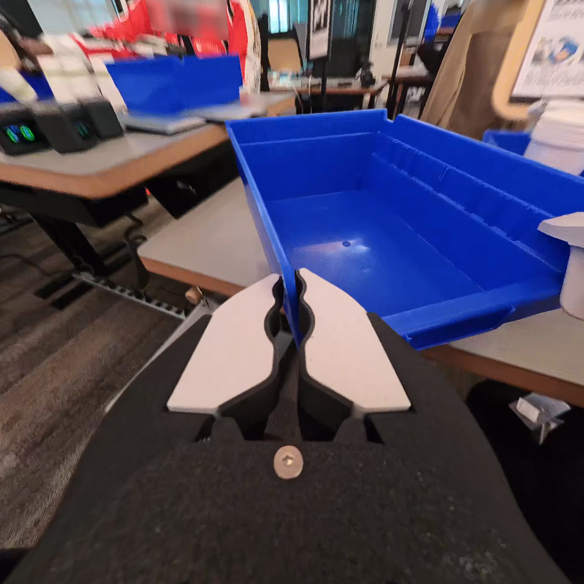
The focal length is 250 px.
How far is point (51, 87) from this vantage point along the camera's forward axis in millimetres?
838

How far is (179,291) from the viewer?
1373 mm

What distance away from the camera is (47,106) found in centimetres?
38.2

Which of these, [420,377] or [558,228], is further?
[558,228]

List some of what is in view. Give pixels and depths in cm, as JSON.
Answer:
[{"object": "empty blue bin", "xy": [379, 259], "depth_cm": 26.1}]

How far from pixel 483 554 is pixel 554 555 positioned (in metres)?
0.401

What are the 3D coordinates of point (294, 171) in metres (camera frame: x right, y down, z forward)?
(0.003, -0.165, 0.335)

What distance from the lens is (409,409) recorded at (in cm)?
6.2

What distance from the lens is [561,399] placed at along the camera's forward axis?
233 mm

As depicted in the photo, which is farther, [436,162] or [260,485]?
[436,162]

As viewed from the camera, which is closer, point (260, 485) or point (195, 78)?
point (260, 485)

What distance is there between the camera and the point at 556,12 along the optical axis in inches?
15.61

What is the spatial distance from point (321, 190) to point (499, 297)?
27.7 cm

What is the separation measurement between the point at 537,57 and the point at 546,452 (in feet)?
2.069

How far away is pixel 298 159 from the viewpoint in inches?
12.87

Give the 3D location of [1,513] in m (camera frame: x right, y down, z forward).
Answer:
(-0.859, 0.655, 0.724)

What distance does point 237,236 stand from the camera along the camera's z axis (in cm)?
39.7

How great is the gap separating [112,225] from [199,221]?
6.472ft
